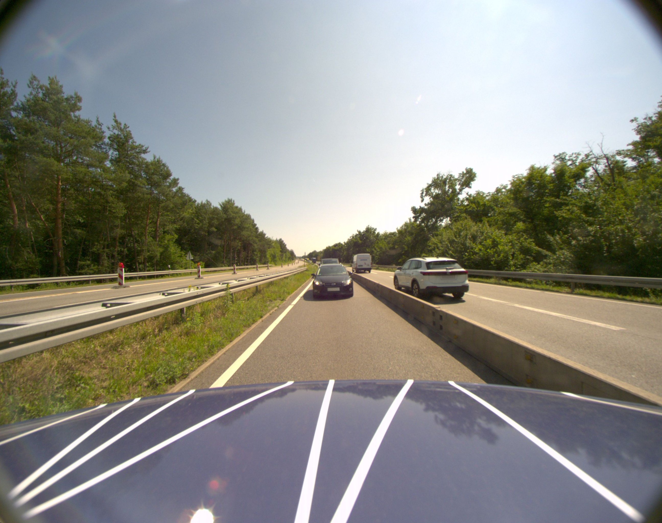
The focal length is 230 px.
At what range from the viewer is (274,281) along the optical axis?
12330 millimetres

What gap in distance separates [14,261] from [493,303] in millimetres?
30731

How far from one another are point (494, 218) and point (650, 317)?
29369 mm

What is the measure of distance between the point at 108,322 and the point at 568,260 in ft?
57.3

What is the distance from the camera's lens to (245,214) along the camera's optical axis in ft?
175

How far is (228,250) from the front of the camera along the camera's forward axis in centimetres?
5738

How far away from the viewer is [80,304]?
8.91 meters

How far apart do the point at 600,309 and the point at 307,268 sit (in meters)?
27.4

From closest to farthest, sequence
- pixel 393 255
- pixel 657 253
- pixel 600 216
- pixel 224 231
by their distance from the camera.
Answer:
1. pixel 657 253
2. pixel 600 216
3. pixel 224 231
4. pixel 393 255

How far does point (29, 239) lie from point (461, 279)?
2937 centimetres

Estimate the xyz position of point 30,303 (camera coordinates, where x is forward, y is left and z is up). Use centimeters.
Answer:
(937, 1218, -158)

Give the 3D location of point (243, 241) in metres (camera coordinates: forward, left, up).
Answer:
(62.35, 23.91, 5.90)

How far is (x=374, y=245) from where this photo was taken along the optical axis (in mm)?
68289

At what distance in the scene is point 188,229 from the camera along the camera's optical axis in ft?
136

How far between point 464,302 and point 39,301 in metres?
16.4

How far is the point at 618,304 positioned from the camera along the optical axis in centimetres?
772

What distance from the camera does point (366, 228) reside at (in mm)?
70611

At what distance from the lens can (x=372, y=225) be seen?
231ft

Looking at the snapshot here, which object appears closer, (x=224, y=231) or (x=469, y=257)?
(x=469, y=257)

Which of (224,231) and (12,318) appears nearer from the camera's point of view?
(12,318)

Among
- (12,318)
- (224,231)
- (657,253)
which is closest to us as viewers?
(12,318)

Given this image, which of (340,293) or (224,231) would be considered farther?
(224,231)

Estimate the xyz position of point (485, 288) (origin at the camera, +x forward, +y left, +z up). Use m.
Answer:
(6.08, -3.99, -0.64)
